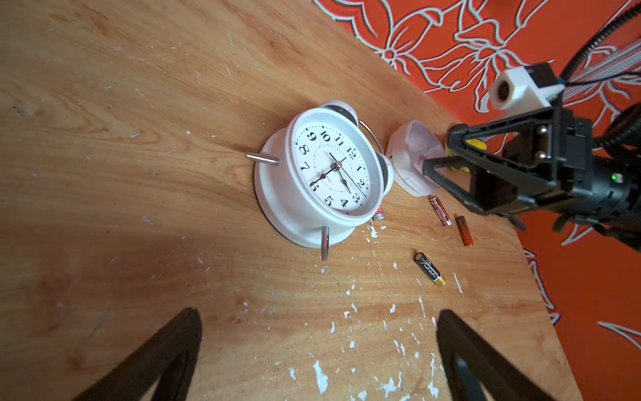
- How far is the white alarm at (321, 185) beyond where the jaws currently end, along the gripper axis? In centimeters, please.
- Approx. 10.3 cm.
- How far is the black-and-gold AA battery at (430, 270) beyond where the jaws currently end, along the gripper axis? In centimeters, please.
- Approx. 14.9 cm.
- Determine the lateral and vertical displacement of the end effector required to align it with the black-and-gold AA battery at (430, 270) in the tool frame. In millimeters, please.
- You'd move 134 mm right and 120 mm down.
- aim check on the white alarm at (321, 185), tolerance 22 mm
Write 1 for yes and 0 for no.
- 1
